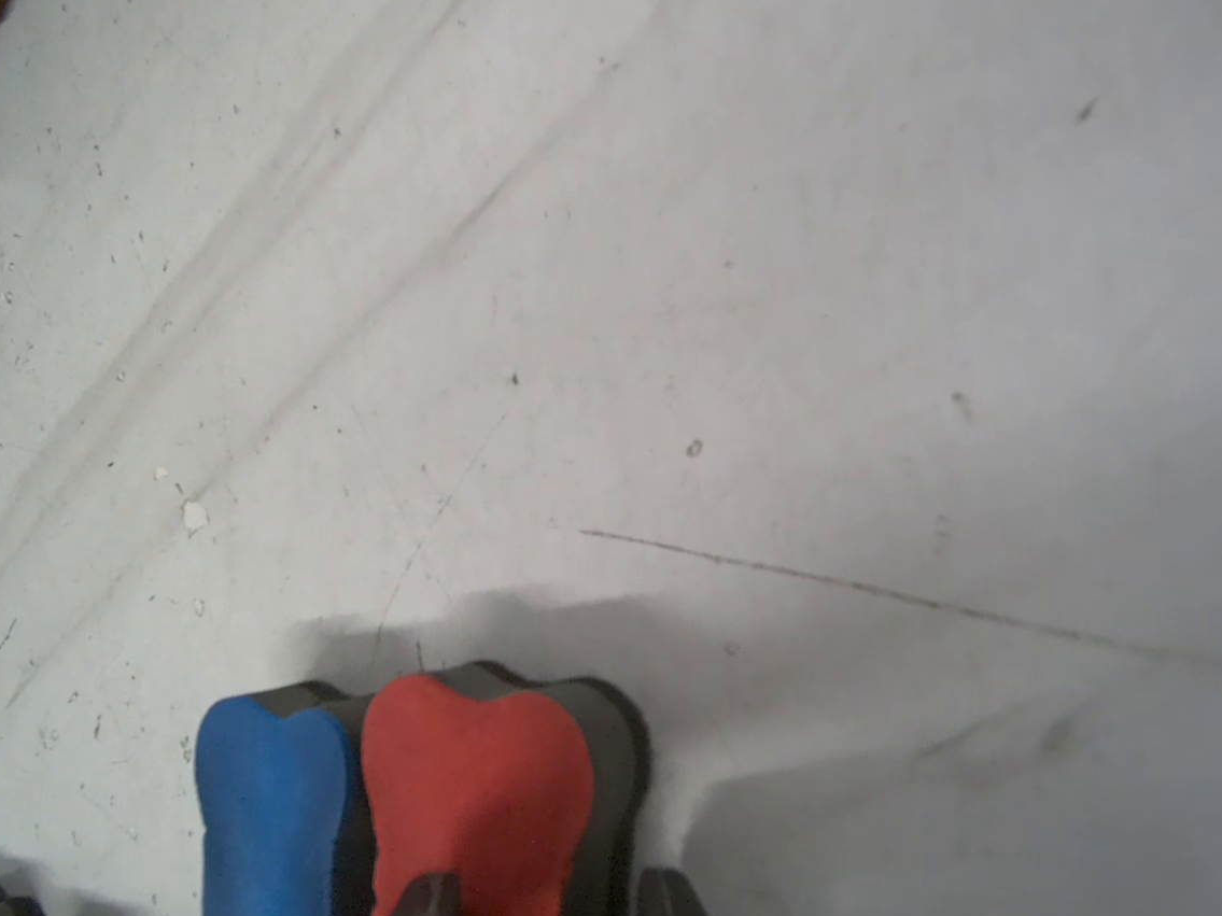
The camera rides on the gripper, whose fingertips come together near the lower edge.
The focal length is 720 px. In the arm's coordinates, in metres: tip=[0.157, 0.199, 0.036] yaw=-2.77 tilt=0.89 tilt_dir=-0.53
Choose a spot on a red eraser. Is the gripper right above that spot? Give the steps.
Red eraser: pixel (474, 780)
Where the gripper would land: (553, 913)
Error right in the picture ≈ -0.009 m
Error up in the picture ≈ 0.015 m
Picture right, in the arm's axes = (cos(yaw), sin(yaw)) = (cos(-2.77), sin(-2.77)) = (-0.932, -0.363)
Picture up, in the arm's axes = (-sin(yaw), cos(yaw)) = (0.363, -0.932)
Move = error right * picture right + error up * picture up = -0.009 * (-0.932, -0.363) + 0.015 * (0.363, -0.932) = (0.014, -0.011) m
Goal = tip + move = (0.157, 0.199) + (0.014, -0.011) = (0.171, 0.188) m
Length of the move = sqrt(0.014^2 + (-0.011)^2) = 0.018 m
Lined up (within 0.02 m)? 0.018 < 0.02, so yes
